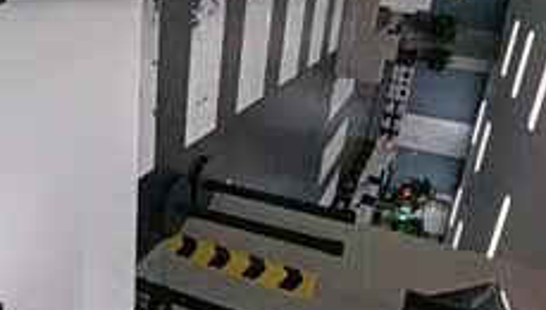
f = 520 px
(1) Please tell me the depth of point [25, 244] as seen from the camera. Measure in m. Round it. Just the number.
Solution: 0.49
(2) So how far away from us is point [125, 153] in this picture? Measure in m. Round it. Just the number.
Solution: 0.64
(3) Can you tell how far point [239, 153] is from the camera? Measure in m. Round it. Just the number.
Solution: 3.61
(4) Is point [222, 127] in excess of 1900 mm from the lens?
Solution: Yes
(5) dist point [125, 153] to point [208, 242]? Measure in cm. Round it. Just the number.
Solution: 210
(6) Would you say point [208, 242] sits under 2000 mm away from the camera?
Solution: No
